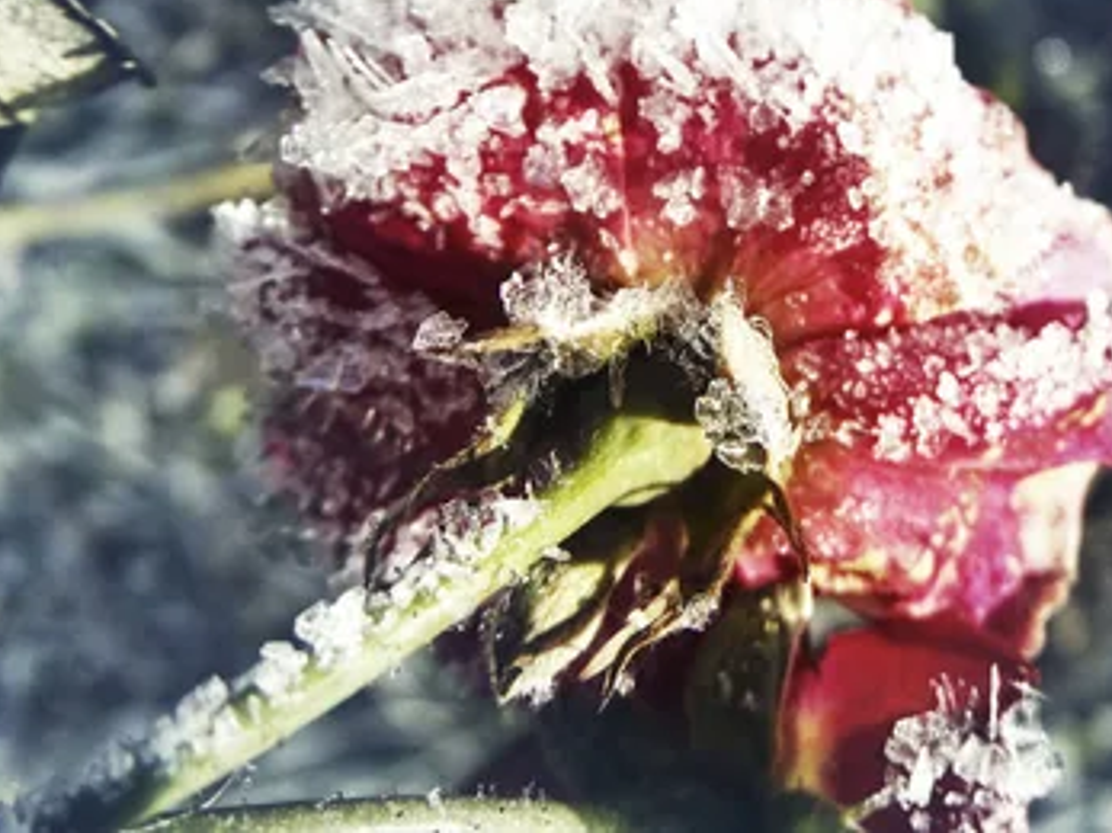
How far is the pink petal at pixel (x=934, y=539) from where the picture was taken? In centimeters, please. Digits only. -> 18.0
